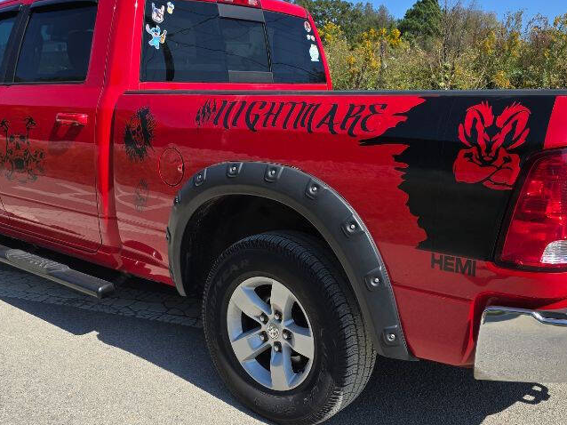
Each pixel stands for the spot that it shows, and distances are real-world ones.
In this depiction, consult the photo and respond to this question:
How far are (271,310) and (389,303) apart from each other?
2.00 feet

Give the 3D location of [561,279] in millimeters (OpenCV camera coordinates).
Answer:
(903, 218, 2040)

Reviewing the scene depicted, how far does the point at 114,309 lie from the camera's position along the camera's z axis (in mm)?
4145

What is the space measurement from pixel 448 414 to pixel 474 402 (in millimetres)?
184

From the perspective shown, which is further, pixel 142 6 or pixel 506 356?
pixel 142 6

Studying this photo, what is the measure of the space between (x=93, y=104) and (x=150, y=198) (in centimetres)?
63

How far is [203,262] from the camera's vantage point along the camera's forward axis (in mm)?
3216

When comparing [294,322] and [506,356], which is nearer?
[506,356]

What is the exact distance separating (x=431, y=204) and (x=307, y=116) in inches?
24.8

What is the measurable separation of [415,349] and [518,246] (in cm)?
59

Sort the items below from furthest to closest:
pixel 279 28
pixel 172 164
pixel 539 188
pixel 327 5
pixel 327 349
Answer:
pixel 327 5 → pixel 279 28 → pixel 172 164 → pixel 327 349 → pixel 539 188

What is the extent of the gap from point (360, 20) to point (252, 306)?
162ft

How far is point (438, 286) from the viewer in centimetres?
221

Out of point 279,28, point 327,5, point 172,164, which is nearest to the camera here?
point 172,164

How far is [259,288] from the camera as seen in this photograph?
285cm

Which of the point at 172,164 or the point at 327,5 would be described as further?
the point at 327,5

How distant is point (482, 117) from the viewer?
6.72 ft

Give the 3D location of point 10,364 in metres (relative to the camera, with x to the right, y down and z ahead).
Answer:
(-1.47, 0.82, 3.37)

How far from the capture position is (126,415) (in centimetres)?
287

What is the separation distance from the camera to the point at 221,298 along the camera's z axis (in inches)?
113

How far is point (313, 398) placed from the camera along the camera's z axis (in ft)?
8.56

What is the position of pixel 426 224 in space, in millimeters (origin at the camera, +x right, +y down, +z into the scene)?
(496, 42, 2181)

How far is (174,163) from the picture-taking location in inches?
117
